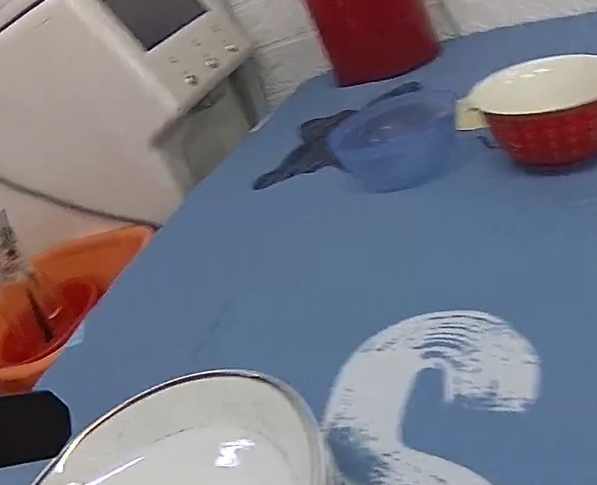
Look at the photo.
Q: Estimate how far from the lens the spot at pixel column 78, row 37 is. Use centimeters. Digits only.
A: 71.7
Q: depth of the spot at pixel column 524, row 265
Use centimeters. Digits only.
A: 33.0
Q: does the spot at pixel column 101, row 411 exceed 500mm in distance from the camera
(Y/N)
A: N
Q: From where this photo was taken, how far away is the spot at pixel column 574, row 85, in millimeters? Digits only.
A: 424
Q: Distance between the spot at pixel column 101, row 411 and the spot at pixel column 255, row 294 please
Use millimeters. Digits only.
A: 130
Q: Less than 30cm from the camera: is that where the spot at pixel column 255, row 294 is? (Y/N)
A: N
